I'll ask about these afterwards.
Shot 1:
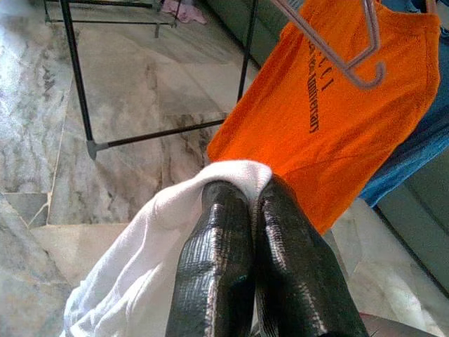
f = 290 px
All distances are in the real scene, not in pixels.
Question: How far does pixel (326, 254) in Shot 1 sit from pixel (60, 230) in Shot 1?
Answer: about 81.8 centimetres

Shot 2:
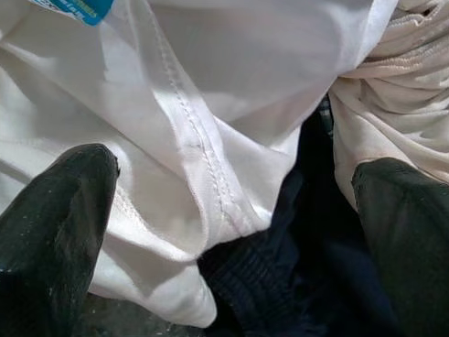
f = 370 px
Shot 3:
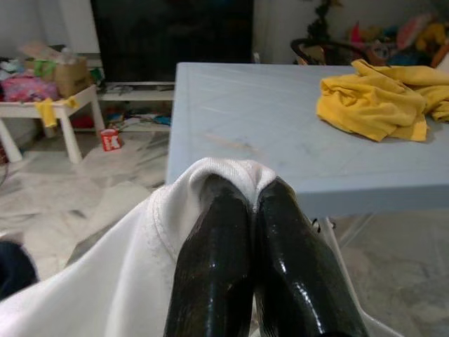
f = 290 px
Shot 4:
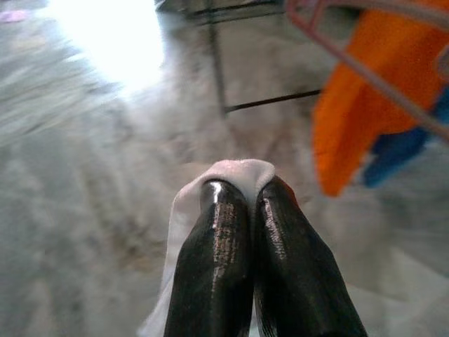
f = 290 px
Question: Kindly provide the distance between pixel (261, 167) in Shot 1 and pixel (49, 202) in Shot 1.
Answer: about 83.4 centimetres

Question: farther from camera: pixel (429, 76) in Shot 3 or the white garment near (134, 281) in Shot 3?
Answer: pixel (429, 76) in Shot 3

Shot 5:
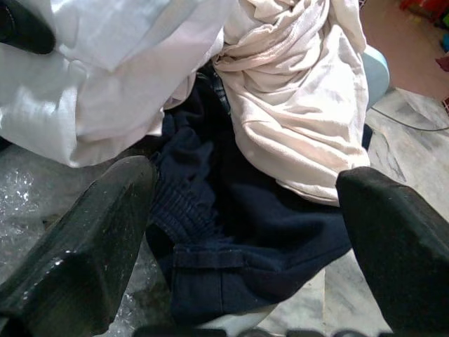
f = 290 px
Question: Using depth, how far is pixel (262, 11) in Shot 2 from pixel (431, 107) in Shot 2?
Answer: about 11.4 centimetres

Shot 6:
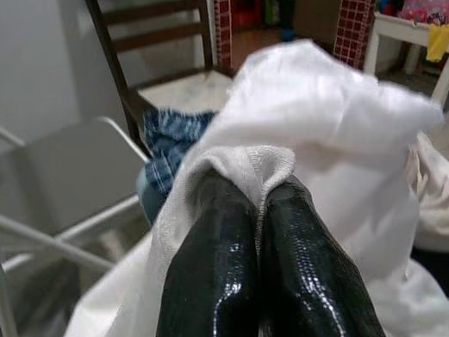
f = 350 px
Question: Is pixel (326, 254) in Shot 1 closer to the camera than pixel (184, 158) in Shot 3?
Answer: yes

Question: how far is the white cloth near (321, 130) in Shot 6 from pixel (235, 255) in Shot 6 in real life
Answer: about 15.8 centimetres

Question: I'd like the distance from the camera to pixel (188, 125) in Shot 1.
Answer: about 109.5 centimetres

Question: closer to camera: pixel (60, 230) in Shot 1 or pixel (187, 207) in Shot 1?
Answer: pixel (187, 207) in Shot 1

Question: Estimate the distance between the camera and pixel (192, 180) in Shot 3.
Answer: about 9.5 centimetres

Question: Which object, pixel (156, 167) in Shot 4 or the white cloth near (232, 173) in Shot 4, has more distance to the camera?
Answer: pixel (156, 167) in Shot 4

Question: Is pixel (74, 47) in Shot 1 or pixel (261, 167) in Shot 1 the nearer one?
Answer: pixel (261, 167) in Shot 1

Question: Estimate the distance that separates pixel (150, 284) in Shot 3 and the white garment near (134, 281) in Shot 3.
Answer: about 0.6 centimetres

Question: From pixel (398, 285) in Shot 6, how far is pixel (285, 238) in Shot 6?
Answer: about 22.9 centimetres

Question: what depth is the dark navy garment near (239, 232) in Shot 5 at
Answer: about 21.4 centimetres

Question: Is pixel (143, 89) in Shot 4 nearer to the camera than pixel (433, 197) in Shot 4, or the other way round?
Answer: pixel (433, 197) in Shot 4

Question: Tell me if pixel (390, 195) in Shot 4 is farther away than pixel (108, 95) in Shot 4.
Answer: no

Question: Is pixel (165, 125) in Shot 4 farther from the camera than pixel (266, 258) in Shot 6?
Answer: yes

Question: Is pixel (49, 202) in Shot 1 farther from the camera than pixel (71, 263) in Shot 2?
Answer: yes

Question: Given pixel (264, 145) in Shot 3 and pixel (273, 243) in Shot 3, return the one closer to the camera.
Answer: pixel (273, 243) in Shot 3

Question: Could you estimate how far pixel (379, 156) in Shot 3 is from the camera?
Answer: about 41.3 centimetres

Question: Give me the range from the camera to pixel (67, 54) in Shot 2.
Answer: about 13.8 centimetres

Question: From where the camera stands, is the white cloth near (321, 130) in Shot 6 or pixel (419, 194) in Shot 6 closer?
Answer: the white cloth near (321, 130) in Shot 6

